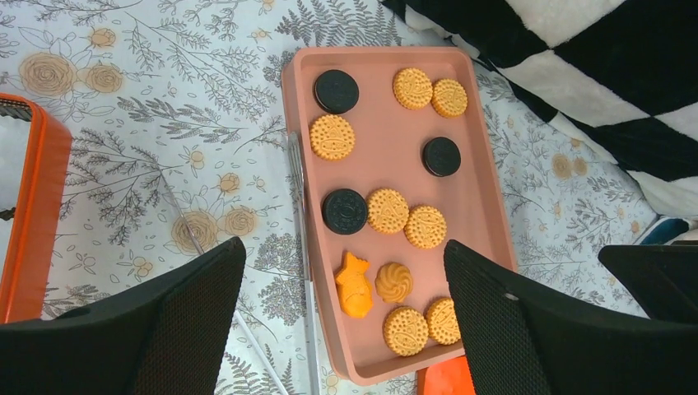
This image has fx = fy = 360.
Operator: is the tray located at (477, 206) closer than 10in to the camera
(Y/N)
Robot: N
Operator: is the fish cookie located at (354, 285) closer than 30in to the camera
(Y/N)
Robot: Y
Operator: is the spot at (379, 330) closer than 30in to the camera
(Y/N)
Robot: Y
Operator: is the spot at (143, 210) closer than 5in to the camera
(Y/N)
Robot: N
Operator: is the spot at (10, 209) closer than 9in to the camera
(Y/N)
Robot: N
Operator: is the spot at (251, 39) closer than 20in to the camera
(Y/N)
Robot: Y
